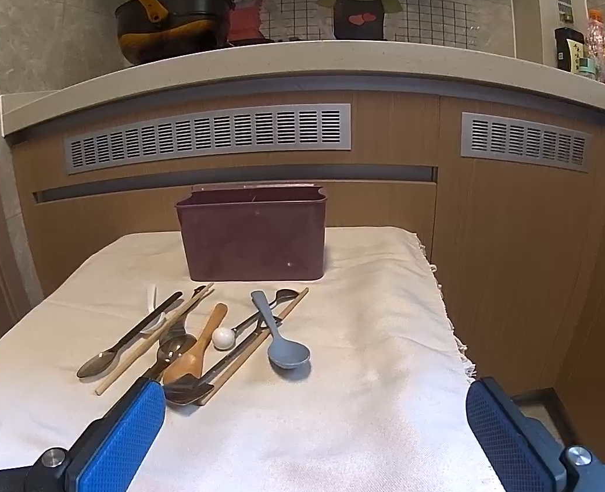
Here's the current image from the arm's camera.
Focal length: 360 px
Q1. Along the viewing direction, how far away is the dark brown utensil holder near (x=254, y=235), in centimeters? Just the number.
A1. 42.9

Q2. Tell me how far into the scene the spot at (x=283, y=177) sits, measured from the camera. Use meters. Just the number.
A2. 0.617

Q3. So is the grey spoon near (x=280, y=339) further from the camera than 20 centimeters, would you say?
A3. Yes.

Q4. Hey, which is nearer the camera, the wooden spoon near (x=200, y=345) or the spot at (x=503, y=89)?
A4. wooden spoon near (x=200, y=345)

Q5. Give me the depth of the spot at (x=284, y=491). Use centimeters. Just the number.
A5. 18.1

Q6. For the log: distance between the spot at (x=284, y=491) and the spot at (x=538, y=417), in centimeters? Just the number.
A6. 87.3

